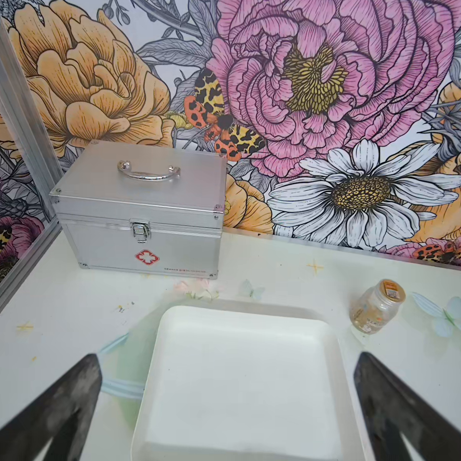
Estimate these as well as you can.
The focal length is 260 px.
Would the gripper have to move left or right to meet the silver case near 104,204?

Left

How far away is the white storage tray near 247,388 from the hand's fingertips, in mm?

About 325 mm

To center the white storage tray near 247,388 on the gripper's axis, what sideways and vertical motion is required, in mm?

24 mm right; 277 mm down

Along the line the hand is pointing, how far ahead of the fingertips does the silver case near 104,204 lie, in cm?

About 28.6 cm

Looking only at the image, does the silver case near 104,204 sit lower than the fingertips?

No

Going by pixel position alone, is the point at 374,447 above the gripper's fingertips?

No

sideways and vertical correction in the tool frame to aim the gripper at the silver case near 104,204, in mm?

185 mm left; 59 mm down

